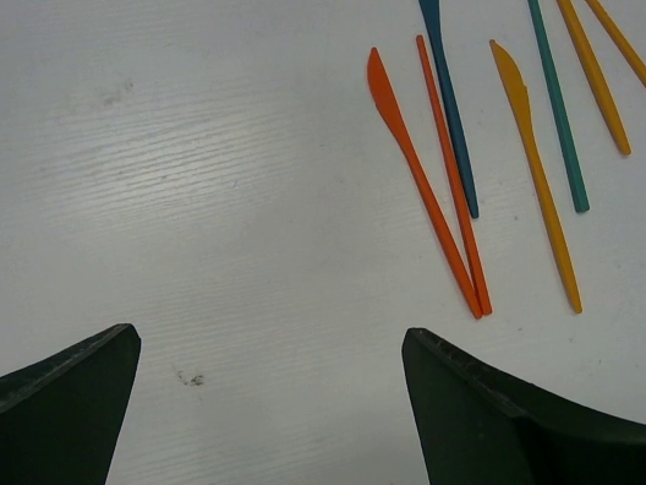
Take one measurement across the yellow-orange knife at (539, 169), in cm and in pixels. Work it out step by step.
Physical size ≈ 18.1 cm
Edge pixels: (502, 47), (582, 311)
Size in pixels = √((582 - 502)² + (311 - 47)²) = 276 px
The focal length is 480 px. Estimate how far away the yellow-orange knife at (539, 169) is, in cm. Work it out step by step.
Distance from the camera = focal length × physical size / size in pixels = 480 × 18.1 / 276 = 31.5 cm
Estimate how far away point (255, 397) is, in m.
0.30
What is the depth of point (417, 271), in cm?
30.6
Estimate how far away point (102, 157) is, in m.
0.30
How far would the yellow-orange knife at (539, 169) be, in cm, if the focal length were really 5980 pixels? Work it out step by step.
Distance from the camera = focal length × physical size / size in pixels = 5980 × 18.1 / 276 = 392.2 cm
